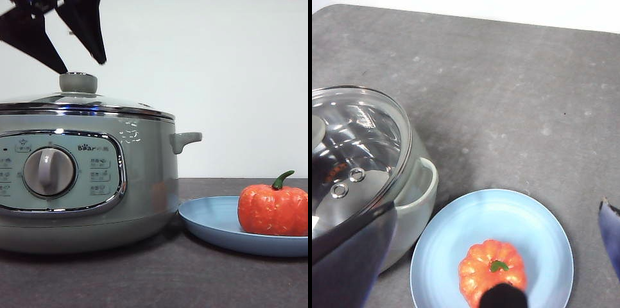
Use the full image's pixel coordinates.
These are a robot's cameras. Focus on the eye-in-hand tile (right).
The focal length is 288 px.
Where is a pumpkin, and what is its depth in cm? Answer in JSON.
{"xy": [491, 273], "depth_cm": 31.4}
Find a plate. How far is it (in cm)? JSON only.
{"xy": [538, 224], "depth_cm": 39.6}
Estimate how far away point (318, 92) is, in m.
0.382
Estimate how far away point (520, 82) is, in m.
0.592
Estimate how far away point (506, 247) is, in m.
0.333
